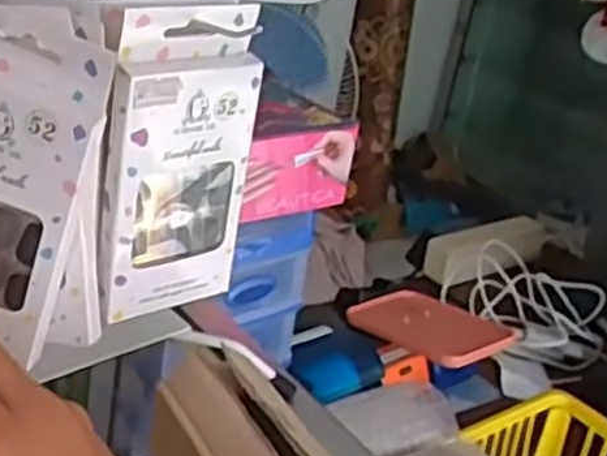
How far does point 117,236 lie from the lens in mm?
378

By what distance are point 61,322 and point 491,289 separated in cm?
80.8

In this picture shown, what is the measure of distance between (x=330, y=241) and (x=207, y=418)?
78.48 inches

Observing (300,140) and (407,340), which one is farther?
(407,340)

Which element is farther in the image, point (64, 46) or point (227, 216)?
point (227, 216)

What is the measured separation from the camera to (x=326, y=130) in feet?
2.169

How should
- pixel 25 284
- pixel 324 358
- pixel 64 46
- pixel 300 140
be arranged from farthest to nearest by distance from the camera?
1. pixel 324 358
2. pixel 300 140
3. pixel 25 284
4. pixel 64 46

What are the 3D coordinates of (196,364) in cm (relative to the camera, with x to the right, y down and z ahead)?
(-5.0, 6.3, 41.8)

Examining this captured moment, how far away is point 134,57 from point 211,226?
0.310 ft

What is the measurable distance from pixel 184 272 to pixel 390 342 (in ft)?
1.788

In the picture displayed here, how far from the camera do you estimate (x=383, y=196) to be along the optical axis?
2672 millimetres

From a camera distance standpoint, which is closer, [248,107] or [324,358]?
[248,107]

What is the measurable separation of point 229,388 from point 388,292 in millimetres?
641

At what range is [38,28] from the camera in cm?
31.2

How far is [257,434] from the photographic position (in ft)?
1.259

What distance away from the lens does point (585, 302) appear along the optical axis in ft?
3.662

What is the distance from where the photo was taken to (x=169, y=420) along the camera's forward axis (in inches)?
16.12

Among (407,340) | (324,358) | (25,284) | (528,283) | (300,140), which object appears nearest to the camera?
(25,284)

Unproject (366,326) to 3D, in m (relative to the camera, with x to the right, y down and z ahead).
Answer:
(0.064, 0.102, 0.960)

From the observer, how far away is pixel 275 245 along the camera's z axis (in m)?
0.700

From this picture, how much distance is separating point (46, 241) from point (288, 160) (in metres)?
0.335

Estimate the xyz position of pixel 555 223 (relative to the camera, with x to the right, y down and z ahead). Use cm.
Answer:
(73.4, -1.8, 273.9)

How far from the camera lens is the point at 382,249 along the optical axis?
2.742 metres
